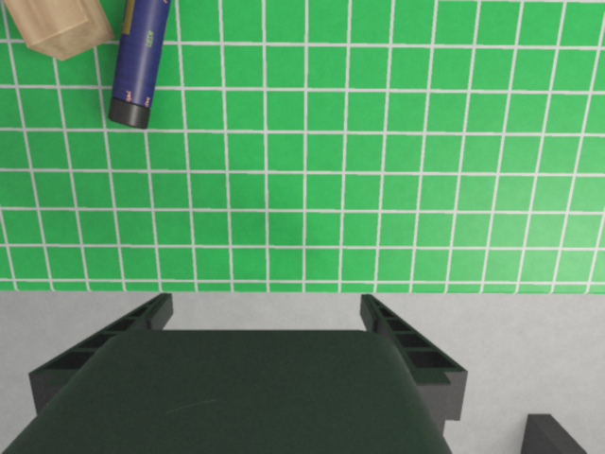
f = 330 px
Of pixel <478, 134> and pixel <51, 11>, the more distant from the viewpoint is pixel <478, 134>.
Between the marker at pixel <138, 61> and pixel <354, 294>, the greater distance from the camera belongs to pixel <354, 294>.
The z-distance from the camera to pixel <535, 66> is 176 mm.
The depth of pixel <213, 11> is 169 mm.
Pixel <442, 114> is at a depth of 182 mm.
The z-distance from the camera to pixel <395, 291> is 206 mm.
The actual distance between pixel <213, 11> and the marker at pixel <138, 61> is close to 47 mm.
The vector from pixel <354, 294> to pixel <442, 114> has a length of 1097 mm.
